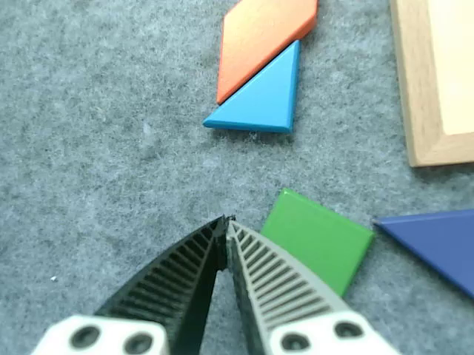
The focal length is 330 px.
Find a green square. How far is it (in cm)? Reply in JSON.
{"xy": [331, 244], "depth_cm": 11.8}
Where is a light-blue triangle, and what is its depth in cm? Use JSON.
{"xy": [262, 105], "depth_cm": 12.5}
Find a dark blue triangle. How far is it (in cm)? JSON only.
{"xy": [440, 238], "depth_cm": 11.2}
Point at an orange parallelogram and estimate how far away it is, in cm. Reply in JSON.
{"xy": [261, 27], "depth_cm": 12.7}
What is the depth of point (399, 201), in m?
0.123
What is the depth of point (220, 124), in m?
0.128
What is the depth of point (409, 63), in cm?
11.6
